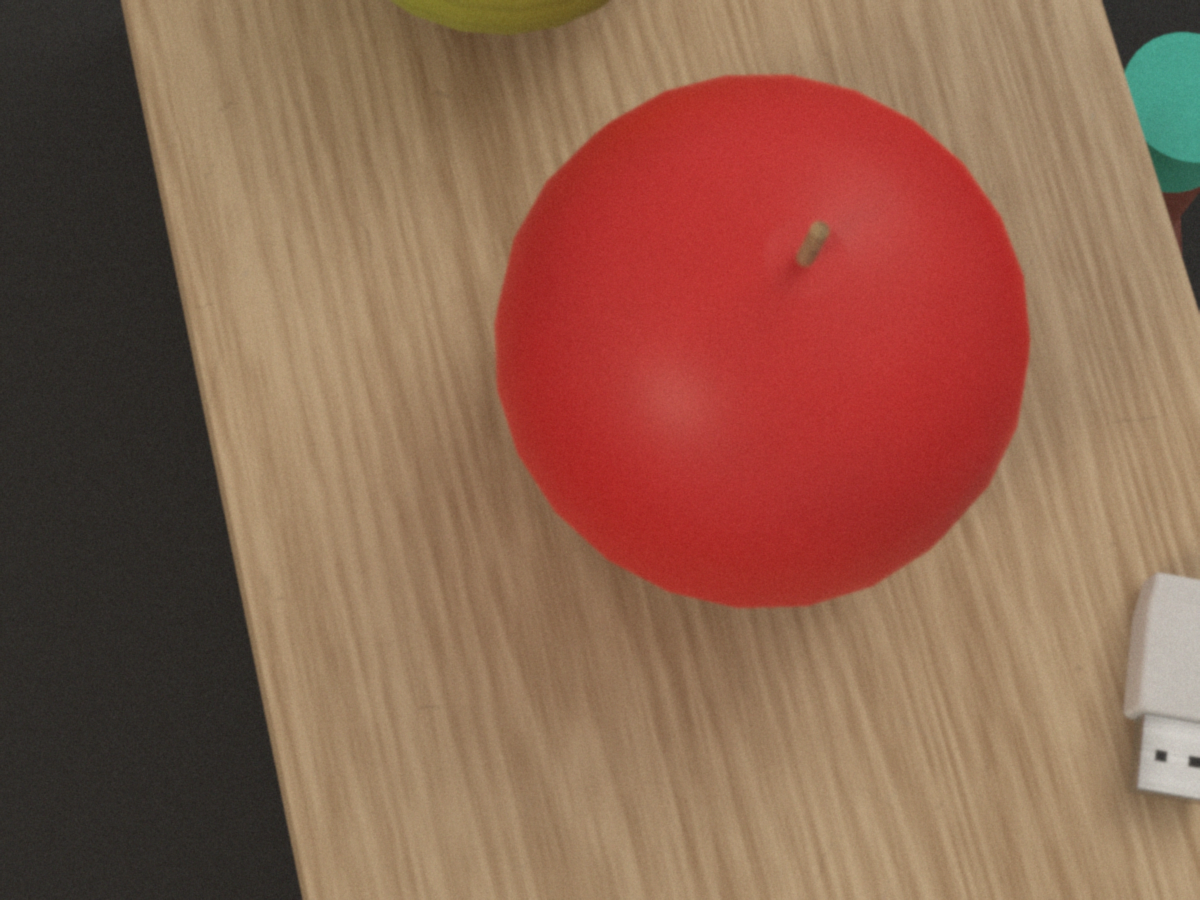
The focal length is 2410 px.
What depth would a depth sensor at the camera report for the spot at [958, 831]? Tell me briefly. It's roughly 37.1 centimetres from the lens.
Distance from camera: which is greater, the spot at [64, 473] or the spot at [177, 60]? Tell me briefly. The spot at [64, 473] is farther.
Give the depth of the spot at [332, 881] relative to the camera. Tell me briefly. The spot at [332, 881] sits about 35.9 centimetres away.
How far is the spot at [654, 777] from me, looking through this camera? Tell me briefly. It's 36.9 centimetres away.
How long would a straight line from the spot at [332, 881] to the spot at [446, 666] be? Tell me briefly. Around 3.7 centimetres.
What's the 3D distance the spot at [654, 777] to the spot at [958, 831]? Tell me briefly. About 4.8 centimetres, straight-line.
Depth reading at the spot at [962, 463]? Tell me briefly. It's 32.9 centimetres away.
